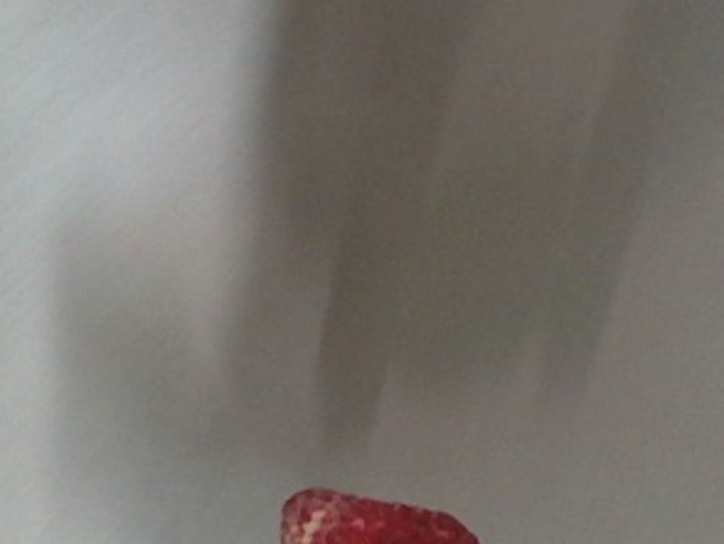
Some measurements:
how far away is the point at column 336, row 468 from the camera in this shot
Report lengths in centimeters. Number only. 17.3
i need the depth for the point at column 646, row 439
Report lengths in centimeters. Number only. 17.5
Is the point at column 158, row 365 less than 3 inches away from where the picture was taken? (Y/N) N
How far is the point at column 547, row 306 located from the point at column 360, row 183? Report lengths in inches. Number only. 1.5
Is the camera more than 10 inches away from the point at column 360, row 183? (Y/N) N
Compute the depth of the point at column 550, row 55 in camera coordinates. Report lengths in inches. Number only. 5.9
